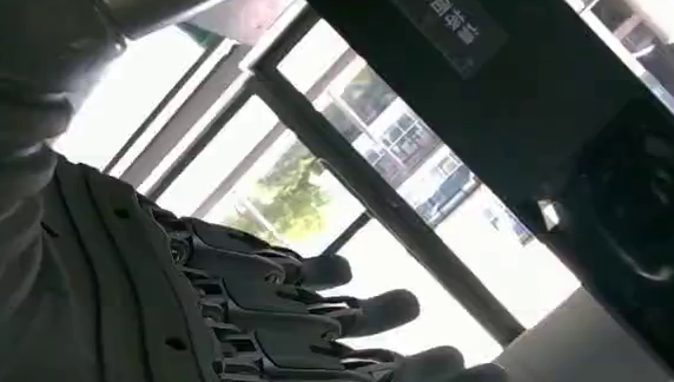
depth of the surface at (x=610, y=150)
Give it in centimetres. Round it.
Estimated at 38 centimetres.

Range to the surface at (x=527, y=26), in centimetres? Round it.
Estimated at 39 centimetres.

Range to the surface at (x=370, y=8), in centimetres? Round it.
Maybe 43 centimetres.

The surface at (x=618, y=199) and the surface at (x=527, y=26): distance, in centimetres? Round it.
Estimated: 16 centimetres.

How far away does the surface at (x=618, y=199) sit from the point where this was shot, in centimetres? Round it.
Its depth is about 39 centimetres.

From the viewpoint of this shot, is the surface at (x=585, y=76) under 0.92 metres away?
yes

